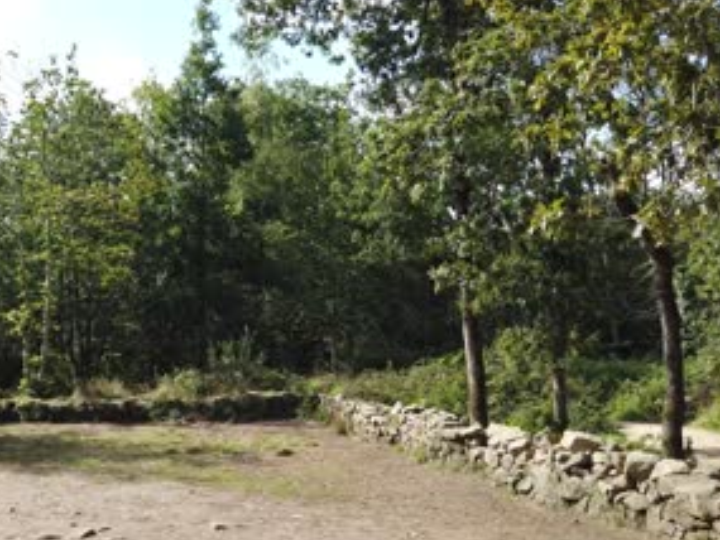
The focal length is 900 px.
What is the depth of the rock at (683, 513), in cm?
697.3
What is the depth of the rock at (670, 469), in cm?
754.9
